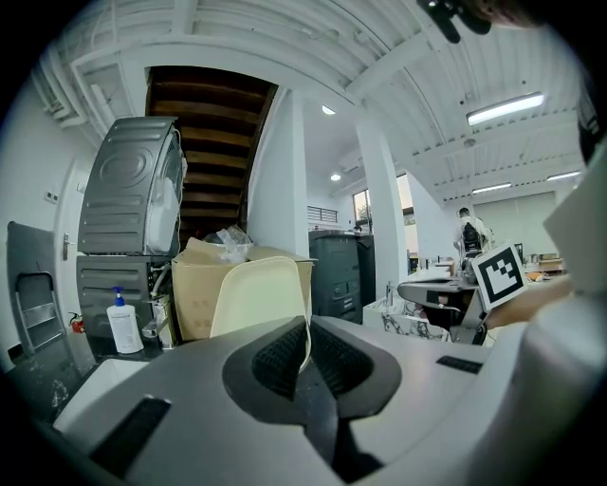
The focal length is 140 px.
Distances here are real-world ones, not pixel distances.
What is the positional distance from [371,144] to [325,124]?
2987 mm

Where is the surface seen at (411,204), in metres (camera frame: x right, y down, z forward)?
(4.064, -1.517, 4.665)

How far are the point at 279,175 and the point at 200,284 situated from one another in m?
1.01

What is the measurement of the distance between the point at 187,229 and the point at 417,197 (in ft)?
22.53

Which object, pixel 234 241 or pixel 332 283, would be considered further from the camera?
pixel 332 283

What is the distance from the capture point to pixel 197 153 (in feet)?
4.25

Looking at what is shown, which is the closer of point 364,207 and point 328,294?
point 328,294

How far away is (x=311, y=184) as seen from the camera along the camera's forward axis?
5689 millimetres

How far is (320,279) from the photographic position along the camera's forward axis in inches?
42.75

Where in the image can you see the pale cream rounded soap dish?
(258, 297)

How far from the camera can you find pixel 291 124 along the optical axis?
941 millimetres

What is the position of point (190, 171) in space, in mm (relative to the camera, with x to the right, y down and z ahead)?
(-1479, -938, 1438)

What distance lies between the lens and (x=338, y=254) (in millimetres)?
1159

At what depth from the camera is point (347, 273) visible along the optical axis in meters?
1.19

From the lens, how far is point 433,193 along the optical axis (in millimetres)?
3152

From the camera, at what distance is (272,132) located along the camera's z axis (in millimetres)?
1354

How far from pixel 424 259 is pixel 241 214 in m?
5.93

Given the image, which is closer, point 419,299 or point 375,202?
point 419,299
